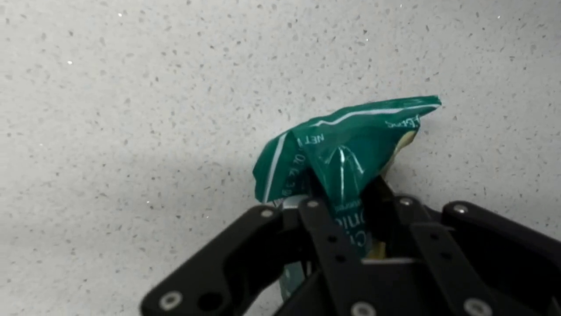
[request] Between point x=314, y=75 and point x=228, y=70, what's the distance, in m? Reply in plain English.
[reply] Point x=314, y=75 and point x=228, y=70 sit about 0.052 m from each other.
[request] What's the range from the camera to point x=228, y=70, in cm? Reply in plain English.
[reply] From the viewpoint of this photo, point x=228, y=70 is 18.8 cm away.
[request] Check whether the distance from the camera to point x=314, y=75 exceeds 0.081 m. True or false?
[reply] True.
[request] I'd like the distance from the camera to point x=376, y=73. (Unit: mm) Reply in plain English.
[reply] Along the camera's viewing axis, point x=376, y=73 is 199 mm out.
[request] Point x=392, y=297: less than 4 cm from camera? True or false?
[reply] False.
